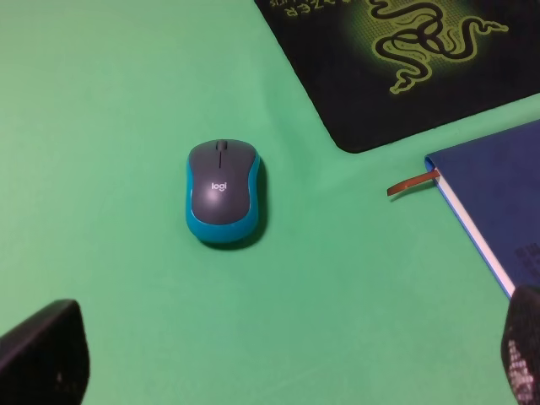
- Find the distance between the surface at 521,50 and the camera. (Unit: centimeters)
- 50.4 cm.
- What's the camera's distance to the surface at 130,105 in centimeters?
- 47.2 cm.
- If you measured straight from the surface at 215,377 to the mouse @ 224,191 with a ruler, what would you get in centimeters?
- 12.9 cm.
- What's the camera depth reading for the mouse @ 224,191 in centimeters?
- 37.6 cm.
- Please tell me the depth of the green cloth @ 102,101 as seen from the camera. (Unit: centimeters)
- 47.5 cm.
